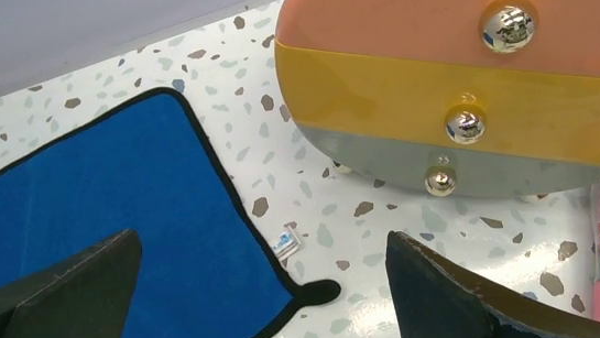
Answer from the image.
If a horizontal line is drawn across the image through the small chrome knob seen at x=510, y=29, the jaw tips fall below it.
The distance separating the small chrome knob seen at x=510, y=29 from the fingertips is 13.2 centimeters.
